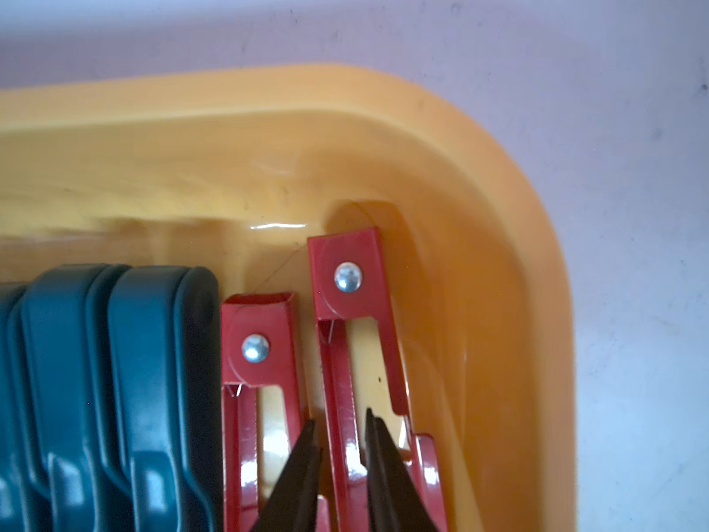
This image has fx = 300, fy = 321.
* **depth at the outermost red pliers at (352, 257):** 104mm
* **camera range to the spot at (183, 308):** 108mm
* **depth of the spot at (433, 73):** 118mm
* **the spot at (48, 299) depth:** 103mm
* **distance from the outermost red pliers at (352, 257) to the spot at (42, 412):** 123mm
* **the spot at (212, 381) depth:** 120mm
* **the spot at (42, 412) distance from lens:** 106mm
* **lens-to-spot at (45, 482) distance:** 110mm
